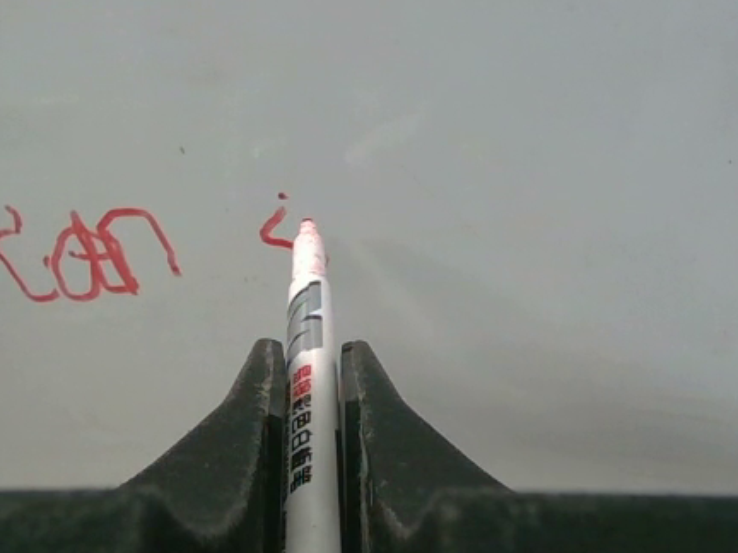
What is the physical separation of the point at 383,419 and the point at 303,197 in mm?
115

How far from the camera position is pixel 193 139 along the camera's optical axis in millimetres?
206

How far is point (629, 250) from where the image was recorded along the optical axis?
193 millimetres

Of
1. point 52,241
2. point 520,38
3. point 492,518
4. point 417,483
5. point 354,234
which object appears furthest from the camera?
point 52,241

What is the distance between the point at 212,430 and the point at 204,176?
125 mm

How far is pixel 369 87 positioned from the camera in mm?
190

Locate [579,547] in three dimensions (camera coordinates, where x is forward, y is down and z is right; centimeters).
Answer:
(3.3, 1.2, 0.9)

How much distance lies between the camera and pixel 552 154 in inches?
7.45

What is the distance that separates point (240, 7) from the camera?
18.4 centimetres

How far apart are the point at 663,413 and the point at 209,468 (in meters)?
0.159

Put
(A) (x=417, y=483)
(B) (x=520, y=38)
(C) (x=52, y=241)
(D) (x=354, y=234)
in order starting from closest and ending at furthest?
(A) (x=417, y=483) < (B) (x=520, y=38) < (D) (x=354, y=234) < (C) (x=52, y=241)

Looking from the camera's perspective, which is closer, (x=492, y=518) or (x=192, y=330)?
(x=492, y=518)

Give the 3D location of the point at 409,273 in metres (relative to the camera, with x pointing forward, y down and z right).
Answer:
(0.217, -0.001, 0.011)

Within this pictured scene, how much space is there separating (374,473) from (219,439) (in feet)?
0.078

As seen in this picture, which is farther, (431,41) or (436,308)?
(436,308)

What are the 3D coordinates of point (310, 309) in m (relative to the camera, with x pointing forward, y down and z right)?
(0.154, 0.007, -0.013)

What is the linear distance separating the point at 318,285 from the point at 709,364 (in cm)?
10.8

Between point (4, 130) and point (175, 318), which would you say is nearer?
point (4, 130)

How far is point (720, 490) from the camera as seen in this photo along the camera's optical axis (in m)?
0.214

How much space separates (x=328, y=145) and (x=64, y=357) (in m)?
0.133

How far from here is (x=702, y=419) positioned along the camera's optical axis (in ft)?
0.677

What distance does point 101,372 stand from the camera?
0.260 metres

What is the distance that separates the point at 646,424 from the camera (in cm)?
21.3
